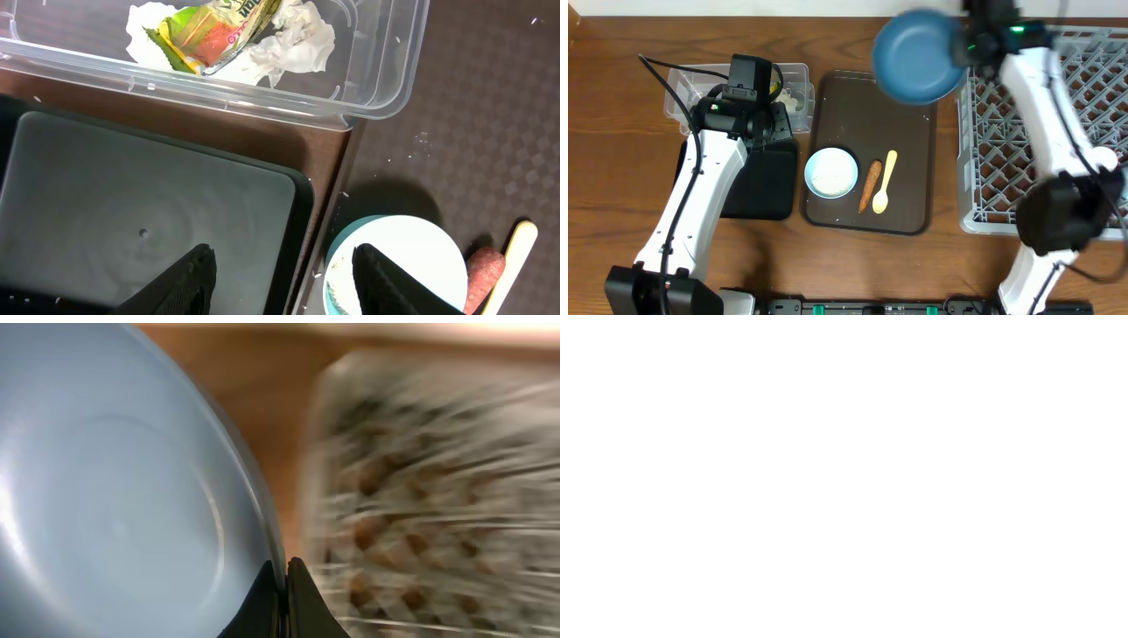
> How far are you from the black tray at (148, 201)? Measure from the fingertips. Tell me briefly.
Straight-line range from the fingertips to the black tray at (148, 201): 8 inches.
